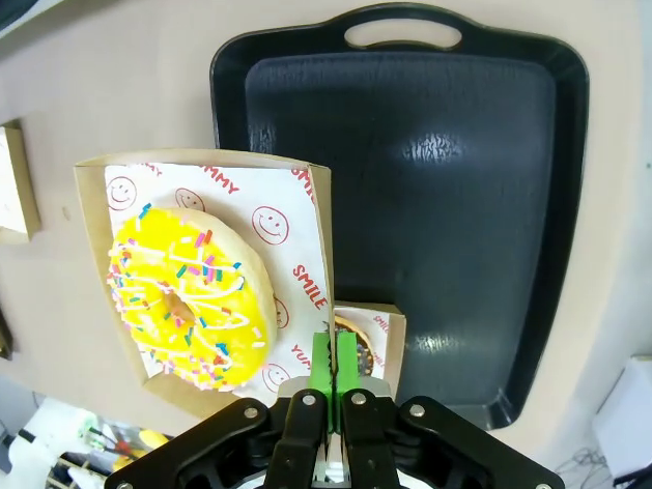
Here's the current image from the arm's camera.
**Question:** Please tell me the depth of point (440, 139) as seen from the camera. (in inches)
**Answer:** 10.8 in

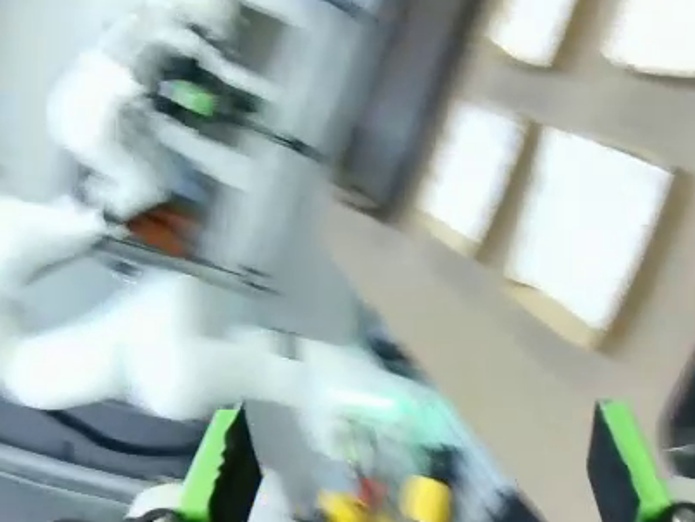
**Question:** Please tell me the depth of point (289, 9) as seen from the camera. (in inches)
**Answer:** 163.6 in

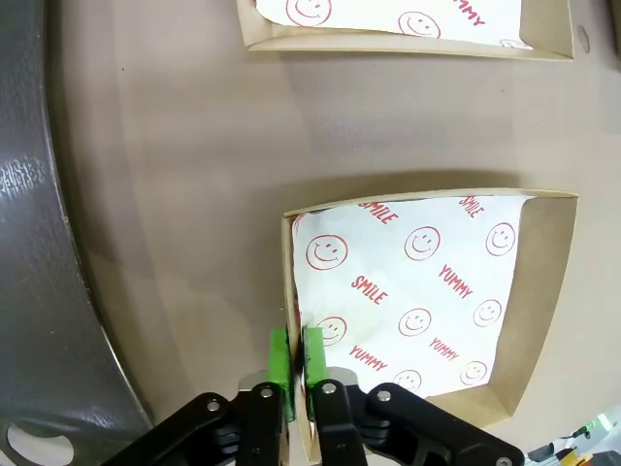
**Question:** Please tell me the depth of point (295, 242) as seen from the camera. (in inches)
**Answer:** 5.8 in

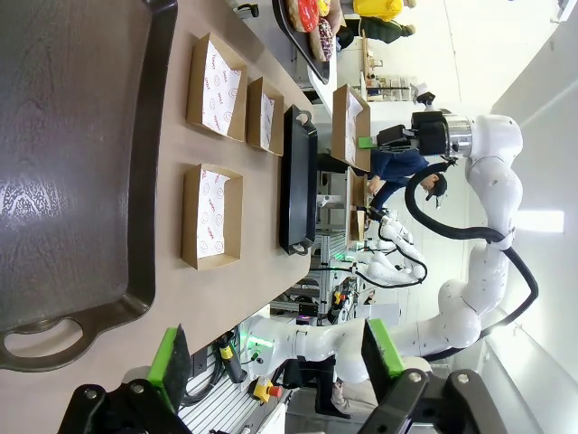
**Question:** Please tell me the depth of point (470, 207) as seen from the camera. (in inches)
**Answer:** 161.3 in

